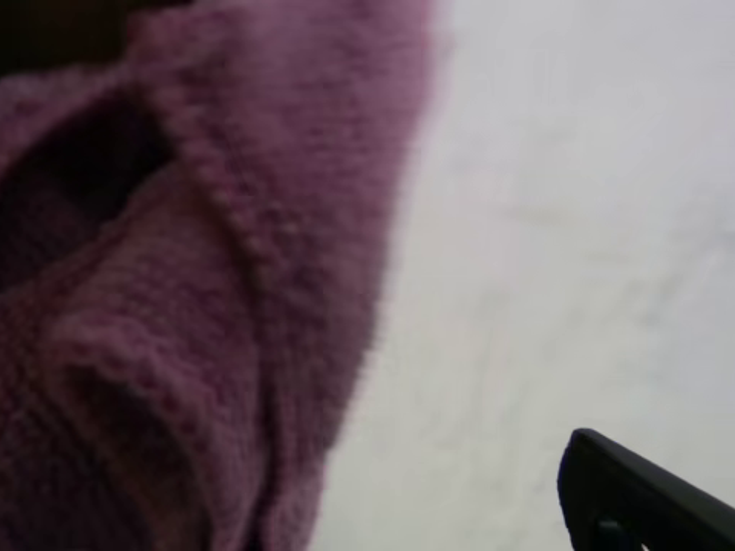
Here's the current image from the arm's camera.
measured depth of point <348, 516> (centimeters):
36
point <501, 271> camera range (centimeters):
21
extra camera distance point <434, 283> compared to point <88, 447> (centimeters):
14
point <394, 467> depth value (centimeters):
30
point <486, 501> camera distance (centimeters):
31
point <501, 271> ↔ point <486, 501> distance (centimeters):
17
